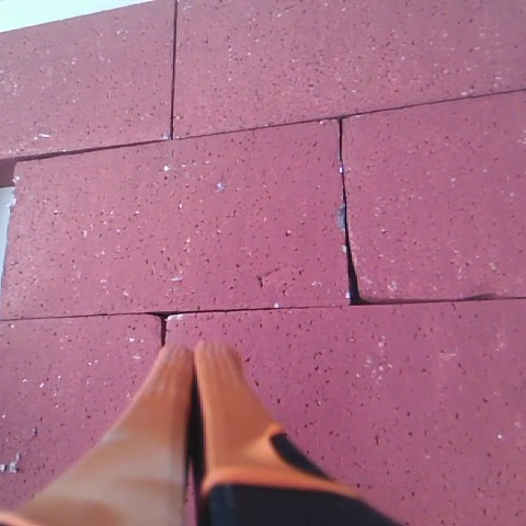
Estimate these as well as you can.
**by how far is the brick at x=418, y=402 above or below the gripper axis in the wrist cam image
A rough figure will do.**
10 centimeters down

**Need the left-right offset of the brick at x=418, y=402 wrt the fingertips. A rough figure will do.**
11 centimeters right

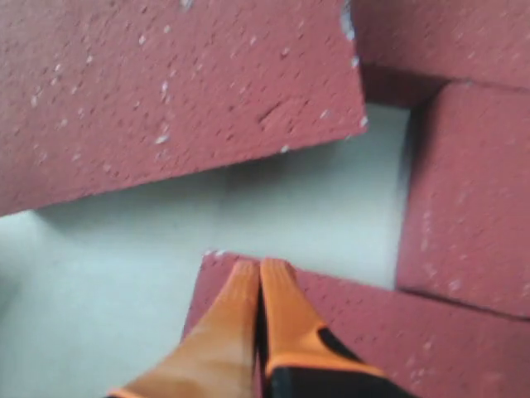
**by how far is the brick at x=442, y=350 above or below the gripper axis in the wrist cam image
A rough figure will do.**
8 centimeters down

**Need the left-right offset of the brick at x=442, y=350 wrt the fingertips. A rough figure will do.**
9 centimeters right

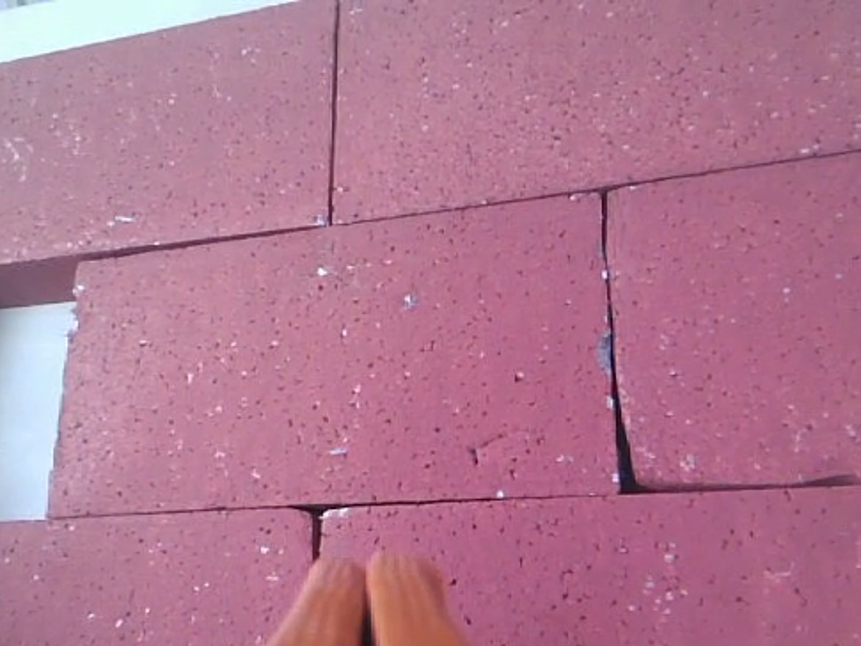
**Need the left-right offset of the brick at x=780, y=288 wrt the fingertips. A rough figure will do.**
14 centimeters right

